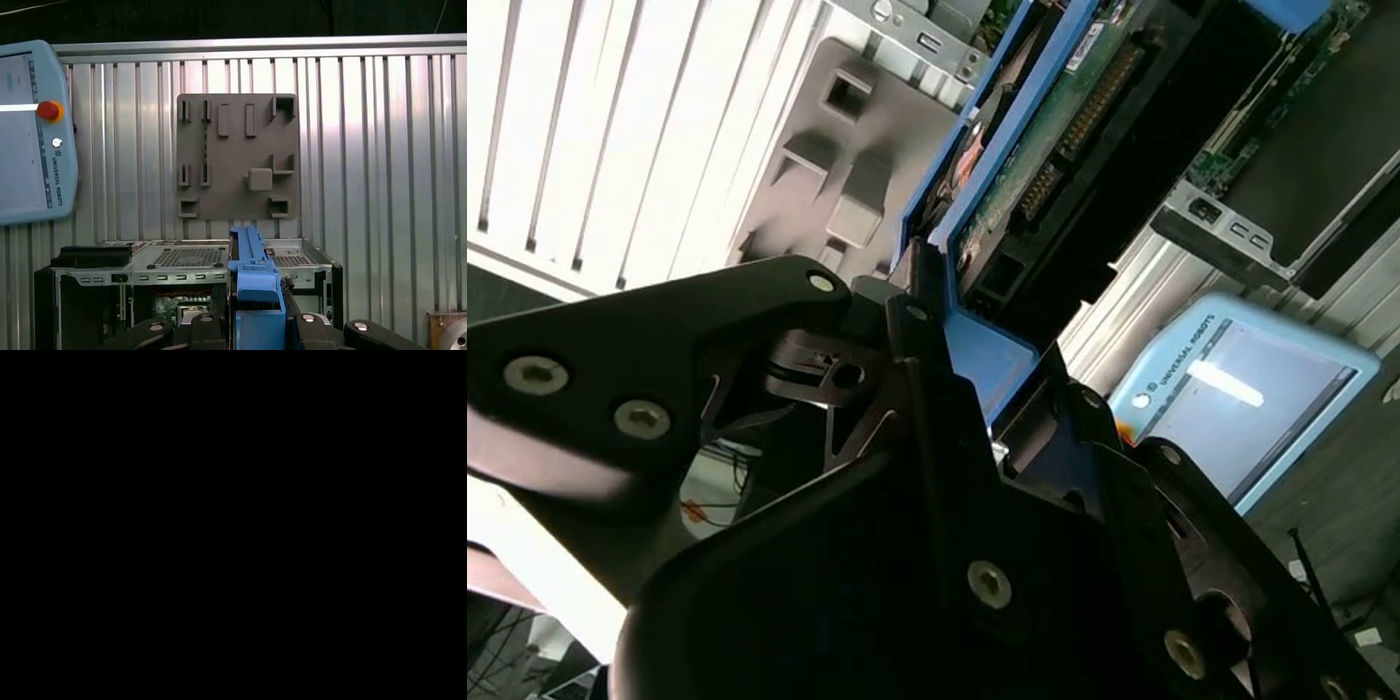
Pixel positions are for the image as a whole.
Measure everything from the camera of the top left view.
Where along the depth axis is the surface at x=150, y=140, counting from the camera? around 504 mm
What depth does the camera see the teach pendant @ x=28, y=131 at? around 470 mm
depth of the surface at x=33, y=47 around 465 mm
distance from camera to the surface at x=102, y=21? around 1333 mm
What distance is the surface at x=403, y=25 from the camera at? around 1331 mm
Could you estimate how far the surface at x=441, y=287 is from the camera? around 502 mm
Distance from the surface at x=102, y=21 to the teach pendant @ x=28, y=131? around 1118 mm
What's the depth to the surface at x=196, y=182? around 492 mm
